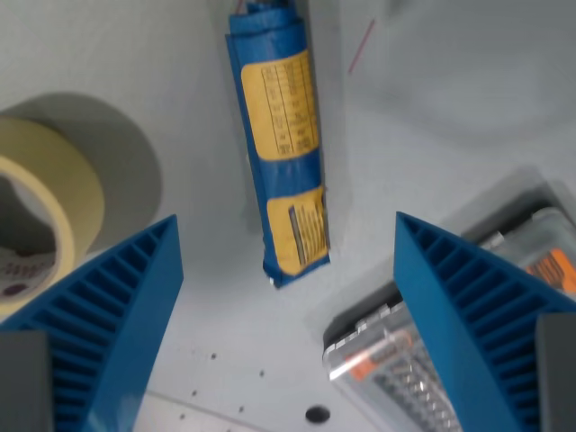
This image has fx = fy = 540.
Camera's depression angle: 65°
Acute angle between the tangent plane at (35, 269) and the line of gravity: 0°
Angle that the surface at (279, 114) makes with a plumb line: 85°
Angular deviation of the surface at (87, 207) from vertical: 1°
